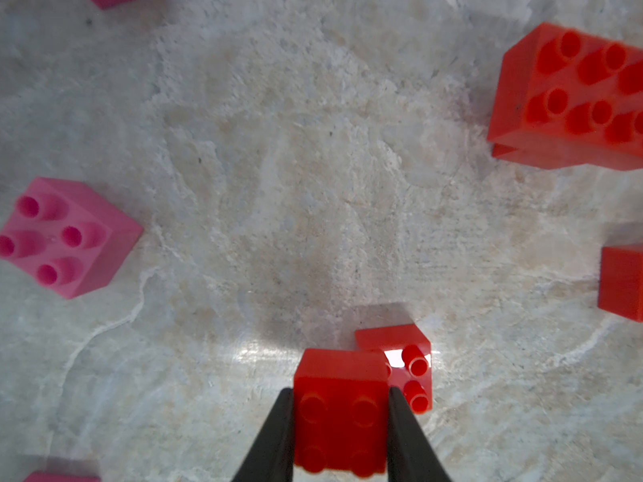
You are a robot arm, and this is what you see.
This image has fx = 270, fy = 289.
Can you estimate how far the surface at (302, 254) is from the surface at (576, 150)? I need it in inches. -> 4.6
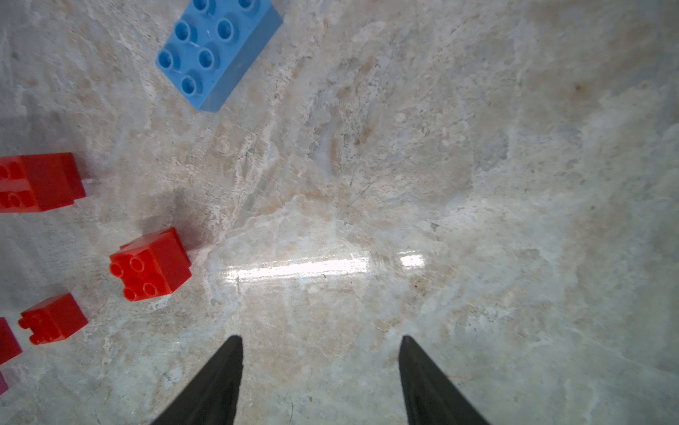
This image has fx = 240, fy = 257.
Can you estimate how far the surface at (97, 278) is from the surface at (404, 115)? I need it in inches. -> 10.7
